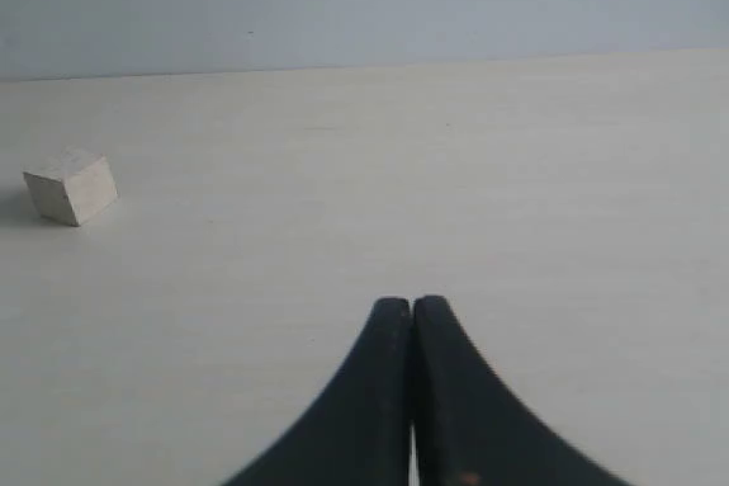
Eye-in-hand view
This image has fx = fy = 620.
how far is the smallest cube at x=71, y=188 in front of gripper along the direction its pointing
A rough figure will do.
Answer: about 0.31 metres
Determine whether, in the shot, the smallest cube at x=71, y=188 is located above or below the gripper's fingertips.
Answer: above
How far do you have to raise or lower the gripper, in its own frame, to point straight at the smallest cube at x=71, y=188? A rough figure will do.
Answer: down by 0.09 metres
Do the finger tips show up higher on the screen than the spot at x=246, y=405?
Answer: yes
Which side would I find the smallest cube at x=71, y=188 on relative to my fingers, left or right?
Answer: left
